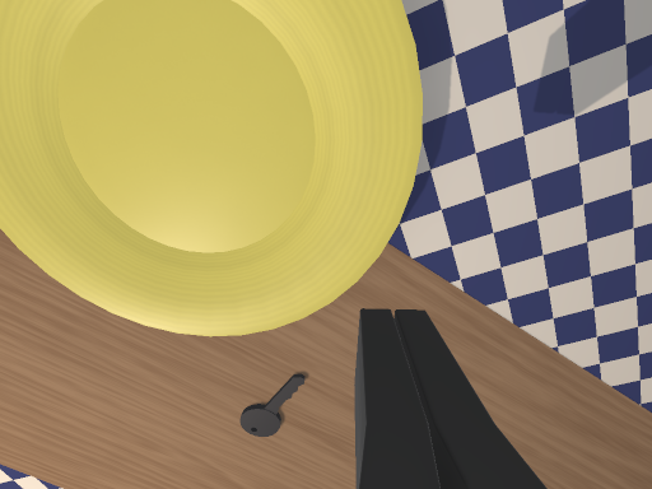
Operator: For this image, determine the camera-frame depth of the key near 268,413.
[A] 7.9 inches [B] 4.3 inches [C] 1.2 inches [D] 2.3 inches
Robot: A
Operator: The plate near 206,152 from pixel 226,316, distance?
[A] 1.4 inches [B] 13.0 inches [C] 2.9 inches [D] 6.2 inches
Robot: C
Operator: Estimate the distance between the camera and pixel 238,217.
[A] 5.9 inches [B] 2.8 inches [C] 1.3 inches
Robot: A
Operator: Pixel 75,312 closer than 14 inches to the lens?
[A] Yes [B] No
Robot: A
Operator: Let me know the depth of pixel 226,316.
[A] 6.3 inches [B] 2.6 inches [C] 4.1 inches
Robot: A
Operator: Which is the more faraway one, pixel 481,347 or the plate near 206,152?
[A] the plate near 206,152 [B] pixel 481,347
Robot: B
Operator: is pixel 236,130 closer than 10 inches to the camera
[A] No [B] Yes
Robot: B
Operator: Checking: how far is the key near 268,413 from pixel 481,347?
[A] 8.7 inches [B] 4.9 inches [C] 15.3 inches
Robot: B
